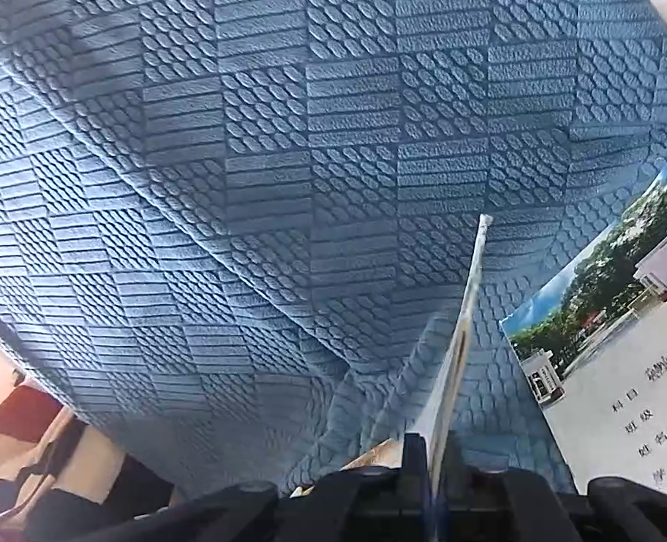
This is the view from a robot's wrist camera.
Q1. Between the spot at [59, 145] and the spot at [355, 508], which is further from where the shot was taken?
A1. The spot at [59, 145]

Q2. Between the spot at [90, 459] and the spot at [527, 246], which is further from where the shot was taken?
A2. The spot at [90, 459]

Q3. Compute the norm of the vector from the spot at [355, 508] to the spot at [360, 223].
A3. 32.9 cm

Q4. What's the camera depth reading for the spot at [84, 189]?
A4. 42.3 cm

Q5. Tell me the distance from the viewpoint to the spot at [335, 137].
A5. 37.9 cm

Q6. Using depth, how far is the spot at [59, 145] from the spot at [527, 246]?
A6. 38.3 cm

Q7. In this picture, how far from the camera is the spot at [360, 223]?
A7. 40.7 cm

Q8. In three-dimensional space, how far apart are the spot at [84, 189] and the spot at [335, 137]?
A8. 21.6 cm

